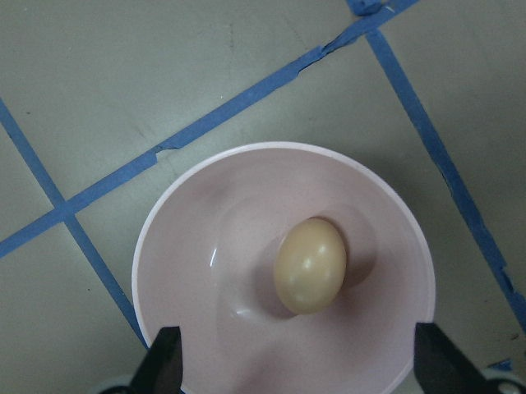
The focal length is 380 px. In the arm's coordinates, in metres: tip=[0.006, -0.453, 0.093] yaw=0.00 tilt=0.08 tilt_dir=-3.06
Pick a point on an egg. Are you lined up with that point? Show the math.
Egg: pixel (311, 262)
Where the gripper would land: (296, 286)
Error right in the image ≈ 0.008 m
Error up in the image ≈ 0.014 m
Image right, in the arm's axes = (cos(yaw), sin(yaw)) = (cos(0.00), sin(0.00)) = (1.000, 0.000)
Image up, in the arm's axes = (-sin(yaw), cos(yaw)) = (0.000, 1.000)
Move = error right × image right + error up × image up = 0.008 × (1.000, 0.000) + 0.014 × (0.000, 1.000) = (0.008, 0.014) m
New position = tip + move = (0.006, -0.453) + (0.008, 0.014) = (0.014, -0.439) m
Length of the move = √(0.008² + 0.014²) = 0.016 m
Lined up (within 0.02 m)? 0.016 < 0.02, so yes
